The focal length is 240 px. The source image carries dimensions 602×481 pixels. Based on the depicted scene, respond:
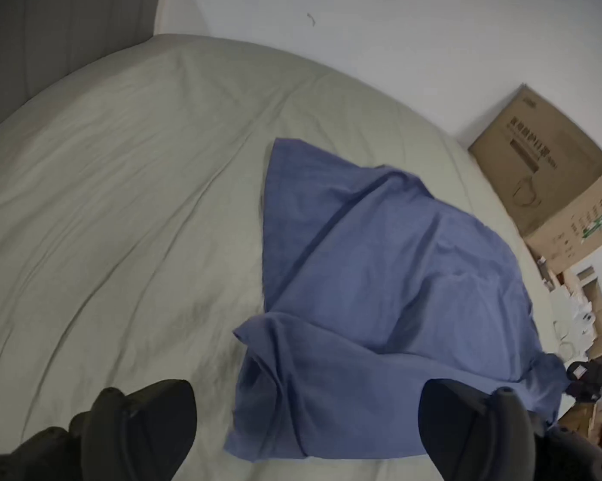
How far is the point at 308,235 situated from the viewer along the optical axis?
9.52 inches

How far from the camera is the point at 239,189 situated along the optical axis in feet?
0.823

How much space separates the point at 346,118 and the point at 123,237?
469mm

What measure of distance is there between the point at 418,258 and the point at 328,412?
8.51 inches

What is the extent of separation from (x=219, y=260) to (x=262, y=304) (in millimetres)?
51

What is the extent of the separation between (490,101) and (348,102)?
0.850m

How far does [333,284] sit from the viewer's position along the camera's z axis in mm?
214

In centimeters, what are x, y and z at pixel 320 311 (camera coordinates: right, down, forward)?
(1.6, 5.9, 19.7)

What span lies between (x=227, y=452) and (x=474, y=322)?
0.325 meters

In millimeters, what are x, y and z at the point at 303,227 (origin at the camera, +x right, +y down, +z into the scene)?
(2, -13, 245)

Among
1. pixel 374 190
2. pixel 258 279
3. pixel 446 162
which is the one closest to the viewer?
pixel 258 279

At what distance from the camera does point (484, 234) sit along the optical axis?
41.7cm

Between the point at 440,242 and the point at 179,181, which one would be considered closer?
the point at 179,181

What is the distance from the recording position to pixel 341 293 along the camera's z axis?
21.6 centimetres

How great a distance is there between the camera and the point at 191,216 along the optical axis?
212 millimetres

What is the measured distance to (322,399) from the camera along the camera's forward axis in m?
0.152

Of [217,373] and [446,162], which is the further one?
[446,162]

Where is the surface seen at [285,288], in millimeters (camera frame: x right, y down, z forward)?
(-13, 40, 200)

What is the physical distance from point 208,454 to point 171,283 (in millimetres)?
129

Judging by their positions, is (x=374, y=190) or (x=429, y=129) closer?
(x=374, y=190)

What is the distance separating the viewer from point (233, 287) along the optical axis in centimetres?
18.8

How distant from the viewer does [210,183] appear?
0.796ft

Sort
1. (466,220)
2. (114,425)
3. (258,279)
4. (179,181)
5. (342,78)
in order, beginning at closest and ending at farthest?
(114,425)
(258,279)
(179,181)
(466,220)
(342,78)
